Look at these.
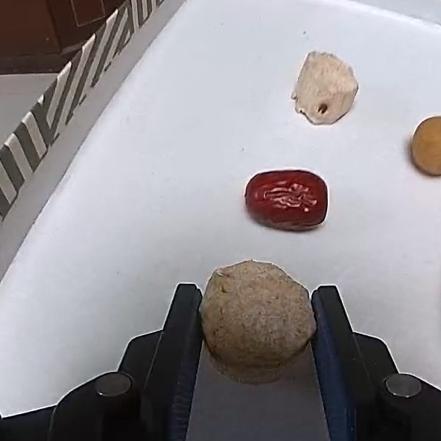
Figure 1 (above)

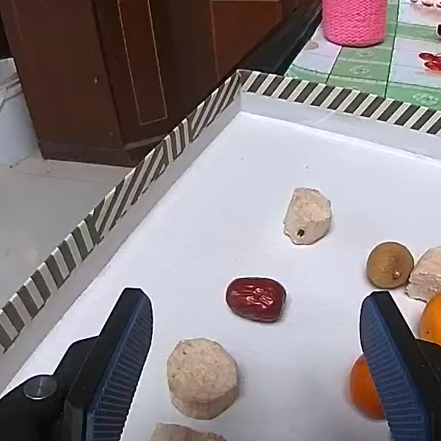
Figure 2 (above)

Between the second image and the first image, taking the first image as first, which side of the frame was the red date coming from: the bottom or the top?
The top
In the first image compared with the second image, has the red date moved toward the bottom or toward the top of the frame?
Toward the top
